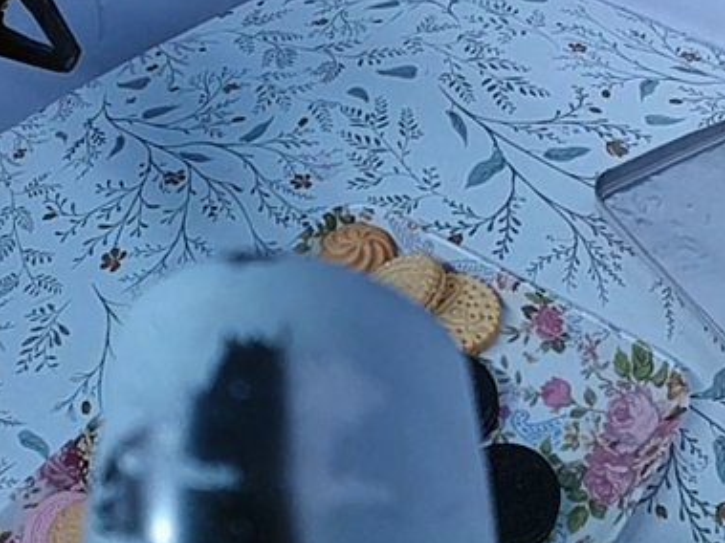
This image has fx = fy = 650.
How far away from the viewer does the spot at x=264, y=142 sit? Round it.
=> Looks like 43 centimeters.
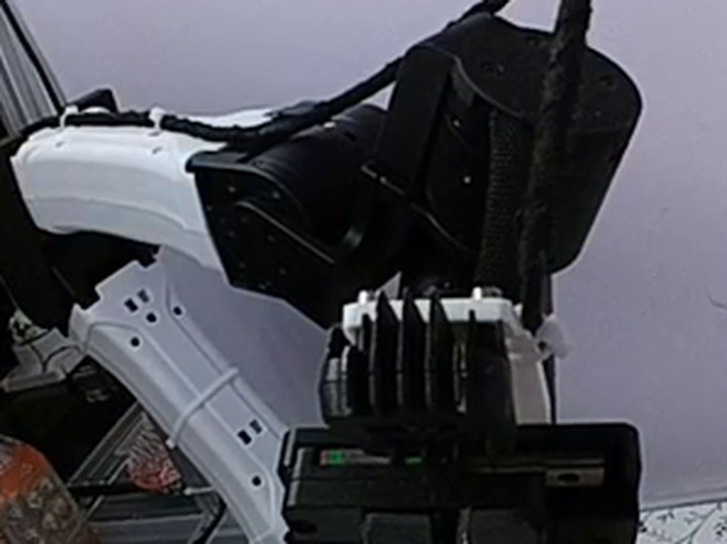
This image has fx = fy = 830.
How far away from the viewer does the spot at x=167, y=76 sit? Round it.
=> Looks like 64 centimeters.
